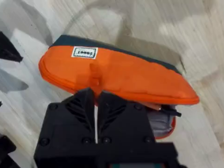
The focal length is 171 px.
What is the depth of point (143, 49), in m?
0.28
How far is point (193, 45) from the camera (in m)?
0.27
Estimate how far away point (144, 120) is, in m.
0.12
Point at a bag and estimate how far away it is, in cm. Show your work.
Location: (116, 76)
Edges: (41, 58), (193, 90)
Apparent size = sqrt((193 - 41)^2 + (90 - 58)^2) = 155 px
Actual size ≈ 22.1 cm
Distance = focal length * actual size / apparent size = 171 * 22.1 / 155 = 24.4 cm
